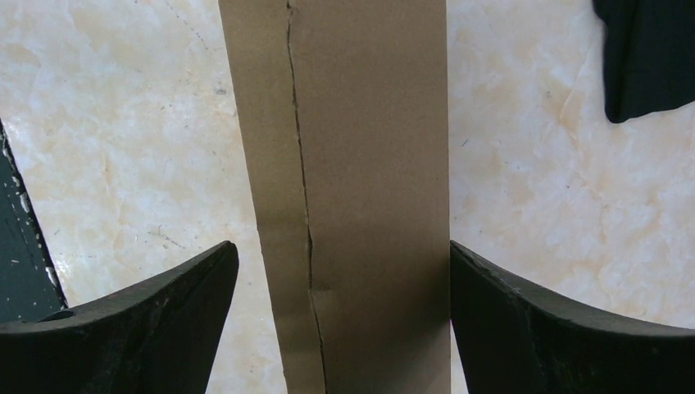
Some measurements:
Query: If you stood behind the camera looking the way it points, which hand would be on the side of the black cloth at (650, 25): right or left?
Result: Right.
Query: Which side of centre, left or right, is the only one the part of the black cloth at (650, 25) is absent from?
Result: Left.
